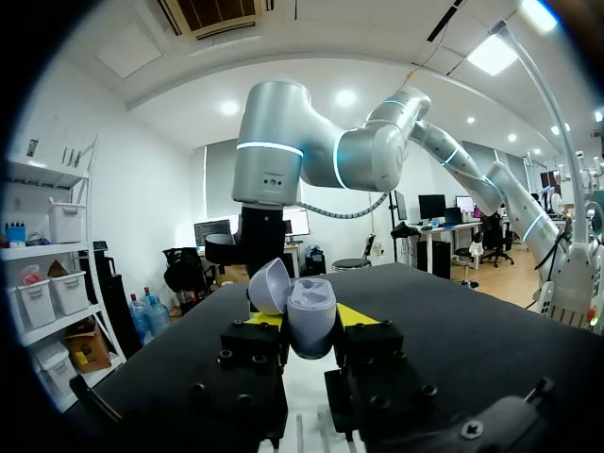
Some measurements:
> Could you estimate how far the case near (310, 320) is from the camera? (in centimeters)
9 cm.
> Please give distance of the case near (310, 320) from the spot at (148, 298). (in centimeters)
196 cm.
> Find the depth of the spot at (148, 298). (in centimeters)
126 cm.
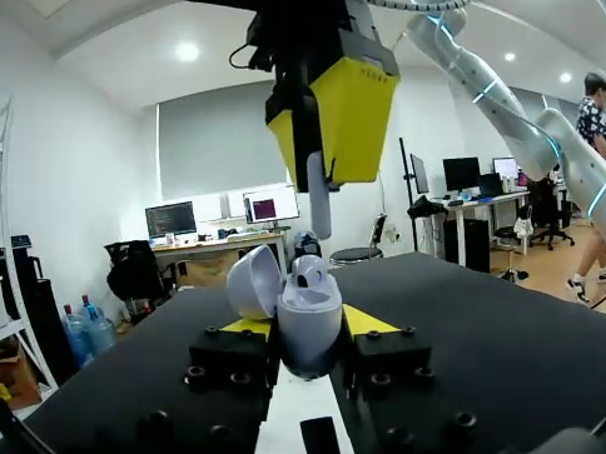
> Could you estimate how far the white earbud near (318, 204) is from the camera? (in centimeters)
9 cm.
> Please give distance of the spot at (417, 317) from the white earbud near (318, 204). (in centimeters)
32 cm.
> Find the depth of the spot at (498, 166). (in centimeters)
287 cm.
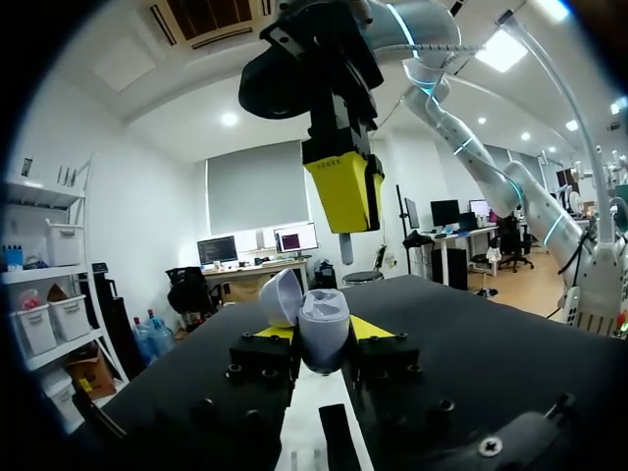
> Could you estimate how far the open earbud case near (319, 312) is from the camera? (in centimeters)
10 cm.
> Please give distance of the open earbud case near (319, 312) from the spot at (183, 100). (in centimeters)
226 cm.
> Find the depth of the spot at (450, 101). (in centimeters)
185 cm.
